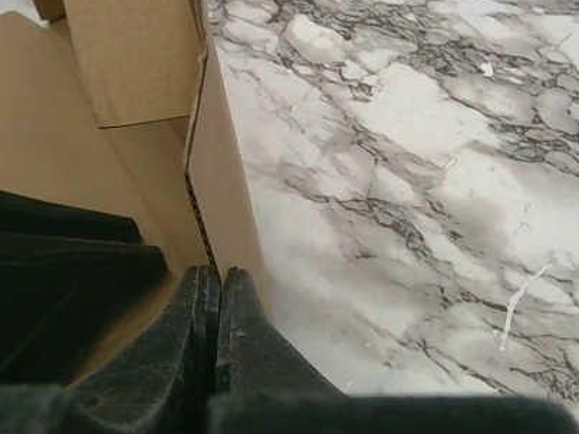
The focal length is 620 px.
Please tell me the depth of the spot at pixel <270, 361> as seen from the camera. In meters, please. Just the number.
0.089
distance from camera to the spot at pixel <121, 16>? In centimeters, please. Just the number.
12.4
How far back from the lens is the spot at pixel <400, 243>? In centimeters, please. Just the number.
24.9
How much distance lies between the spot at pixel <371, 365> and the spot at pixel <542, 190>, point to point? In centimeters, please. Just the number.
10.1
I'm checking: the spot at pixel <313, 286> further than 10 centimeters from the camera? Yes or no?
Yes.
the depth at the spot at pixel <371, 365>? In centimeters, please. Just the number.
22.5
